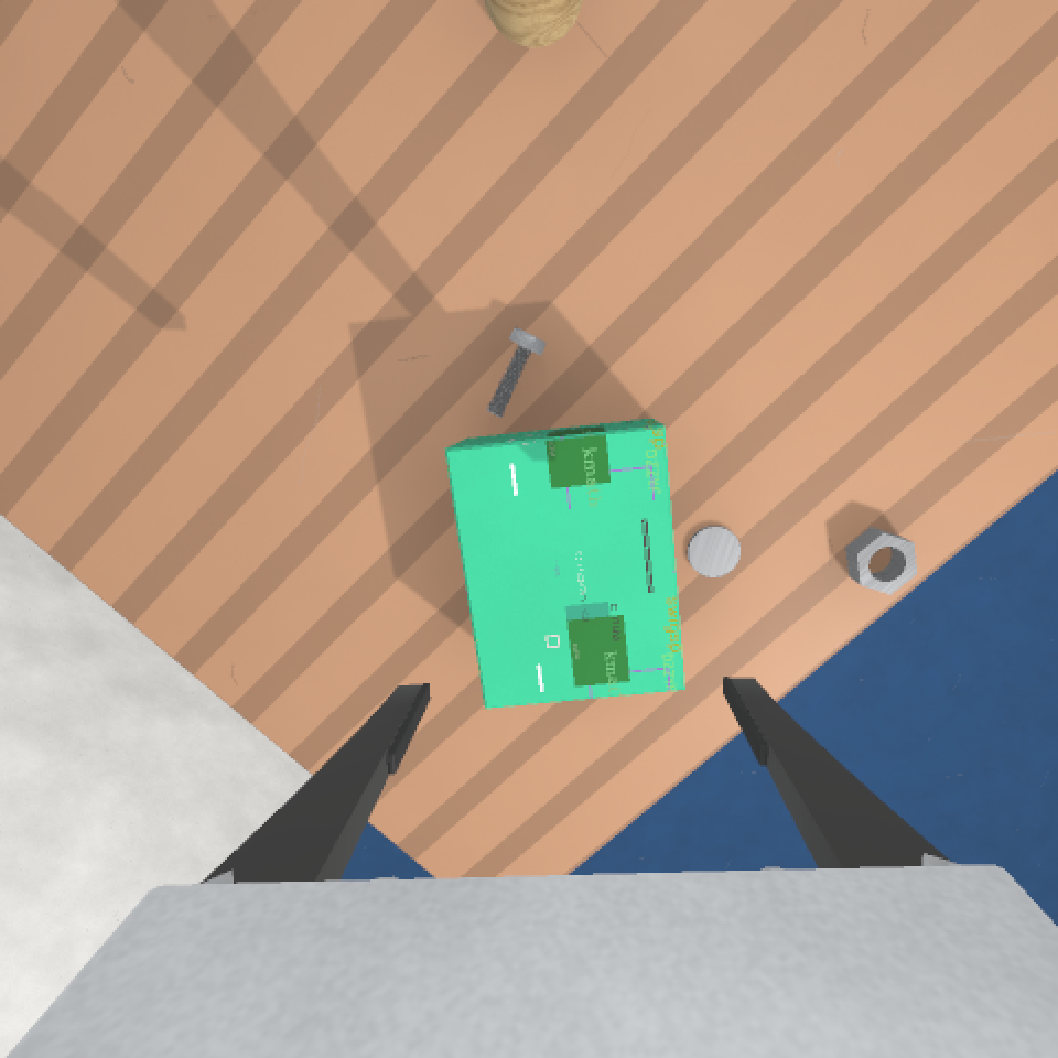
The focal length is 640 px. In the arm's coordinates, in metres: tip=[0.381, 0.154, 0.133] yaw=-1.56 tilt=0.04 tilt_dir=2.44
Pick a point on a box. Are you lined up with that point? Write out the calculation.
Box: at (569, 560)
Spot straight below the gripper: (579, 613)
Gap right in the picture ≈ -0.003 m
Gap up in the picture ≈ 0.016 m
Picture right, in the arm's axes = (cos(yaw), sin(yaw)) = (cos(-1.56), sin(-1.56)) = (0.011, -1.000)
Picture up, in the arm's axes = (-sin(yaw), cos(yaw)) = (1.000, 0.011)
Move = gap right · picture right + gap up · picture up = -0.003 · (0.011, -1.000) + 0.016 · (1.000, 0.011) = (0.016, 0.003) m
New position = tip + move = (0.381, 0.154) + (0.016, 0.003) = (0.397, 0.157) m
Distance to move = √(0.016² + 0.003²) = 0.016 m
Lined up (within 0.02 m)? 0.016 < 0.02, so yes
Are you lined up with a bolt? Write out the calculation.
Bolt: at (514, 369)
Spot straight below the gripper: (579, 613)
Gap right in the picture ≈ -0.020 m
Gap up in the picture ≈ 0.071 m
Picture right, in the arm's axes = (cos(yaw), sin(yaw)) = (cos(-1.56), sin(-1.56)) = (0.011, -1.000)
Picture up, in the arm's axes = (-sin(yaw), cos(yaw)) = (1.000, 0.011)
Move = gap right · picture right + gap up · picture up = -0.020 · (0.011, -1.000) + 0.071 · (1.000, 0.011) = (0.071, 0.021) m
New position = tip + move = (0.381, 0.154) + (0.071, 0.021) = (0.452, 0.175) m
Distance to move = √(0.071² + 0.021²) = 0.074 m
Lined up (within 0.02 m)? 0.074 ≥ 0.02, so no
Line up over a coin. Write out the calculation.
Coin: at (713, 552)
Spot straight below the gripper: (579, 613)
Gap right in the picture ≈ 0.046 m
Gap up in the picture ≈ 0.009 m
Picture right, in the arm's axes = (cos(yaw), sin(yaw)) = (cos(-1.56), sin(-1.56)) = (0.011, -1.000)
Picture up, in the arm's axes = (-sin(yaw), cos(yaw)) = (1.000, 0.011)
Move = gap right · picture right + gap up · picture up = 0.046 · (0.011, -1.000) + 0.009 · (1.000, 0.011) = (0.010, -0.046) m
New position = tip + move = (0.381, 0.154) + (0.010, -0.046) = (0.391, 0.108) m
Distance to move = √(0.010² + (-0.046)²) = 0.047 m
Lined up already (within 0.02 m)? 0.047 ≥ 0.02, so no
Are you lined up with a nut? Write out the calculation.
Nut: at (891, 571)
Spot straight below the gripper: (579, 613)
Gap right in the picture ≈ 0.108 m
Gap up in the picture ≈ 0.001 m
Picture right, in the arm's axes = (cos(yaw), sin(yaw)) = (cos(-1.56), sin(-1.56)) = (0.011, -1.000)
Picture up, in the arm's axes = (-sin(yaw), cos(yaw)) = (1.000, 0.011)
Move = gap right · picture right + gap up · picture up = 0.108 · (0.011, -1.000) + 0.001 · (1.000, 0.011) = (0.002, -0.108) m
New position = tip + move = (0.381, 0.154) + (0.002, -0.108) = (0.383, 0.046) m
Distance to move = √(0.002² + (-0.108)²) = 0.108 m
Lined up (within 0.02 m)? 0.108 ≥ 0.02, so no
